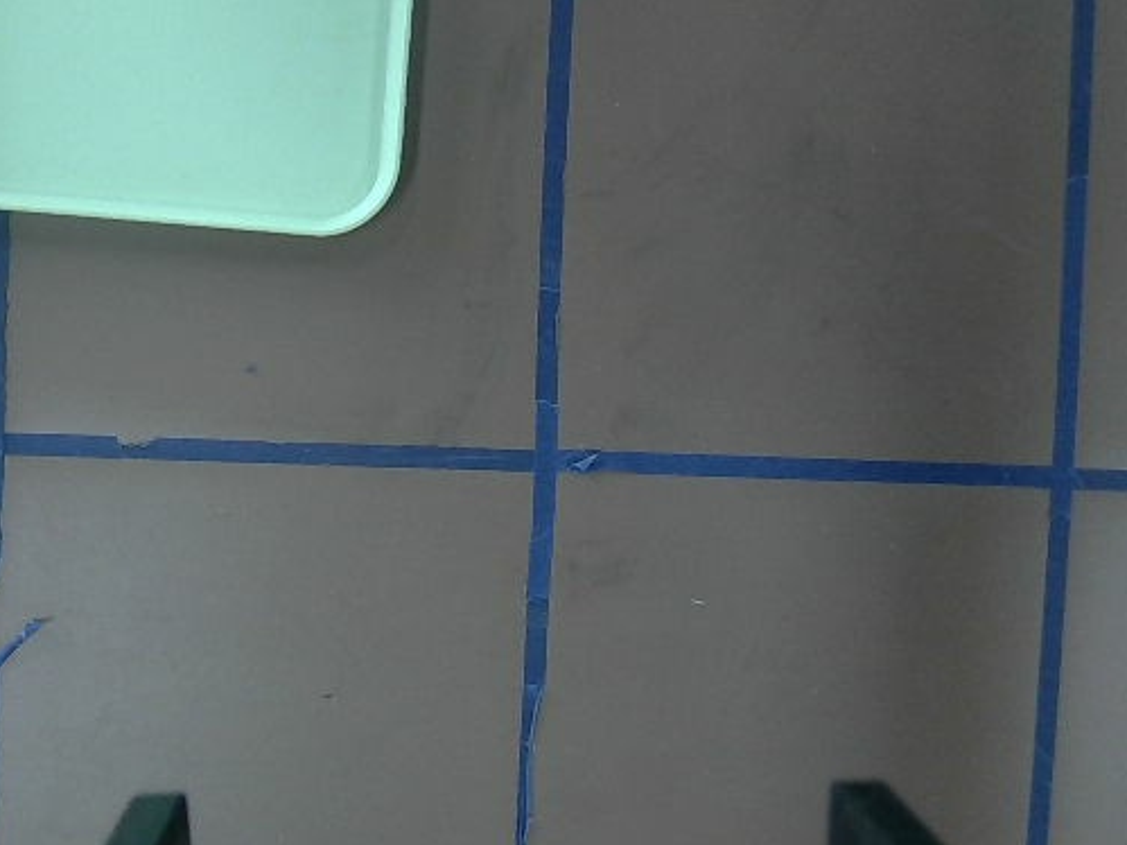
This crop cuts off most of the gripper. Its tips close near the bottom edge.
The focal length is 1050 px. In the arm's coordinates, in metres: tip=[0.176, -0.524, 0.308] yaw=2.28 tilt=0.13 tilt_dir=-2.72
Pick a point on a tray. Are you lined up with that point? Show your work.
Tray: pixel (39, 48)
Spot straight below the gripper: (433, 582)
Offset right in the picture ≈ -0.164 m
Offset up in the picture ≈ 0.237 m
Picture right, in the arm's axes = (cos(yaw), sin(yaw)) = (cos(2.28), sin(2.28)) = (-0.651, 0.759)
Picture up, in the arm's axes = (-sin(yaw), cos(yaw)) = (-0.759, -0.651)
Move = offset right * picture right + offset up * picture up = -0.164 * (-0.651, 0.759) + 0.237 * (-0.759, -0.651) = (-0.073, -0.279) m
Goal = tip + move = (0.176, -0.524) + (-0.073, -0.279) = (0.103, -0.803) m
Length of the move = sqrt((-0.073)^2 + (-0.279)^2) = 0.288 m
Lined up (within 0.02 m)? 0.288 >= 0.02, so no
